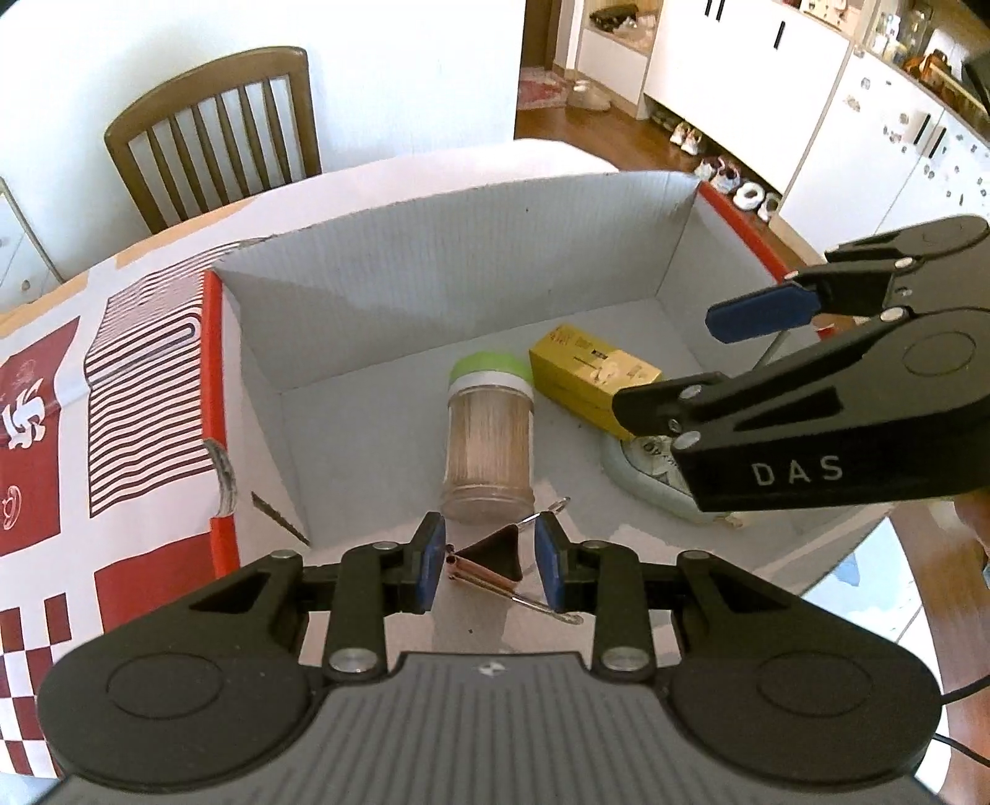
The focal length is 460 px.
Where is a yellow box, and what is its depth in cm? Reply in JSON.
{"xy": [579, 370], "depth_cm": 24.2}
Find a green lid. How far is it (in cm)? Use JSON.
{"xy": [482, 361], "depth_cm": 23.4}
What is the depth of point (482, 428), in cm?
22.3
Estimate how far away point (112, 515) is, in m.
0.216
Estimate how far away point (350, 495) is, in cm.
24.2
